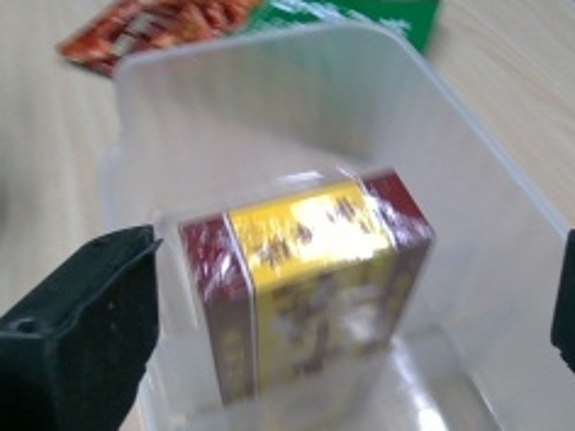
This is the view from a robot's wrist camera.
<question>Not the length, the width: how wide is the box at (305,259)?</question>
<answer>About 5.7cm</answer>
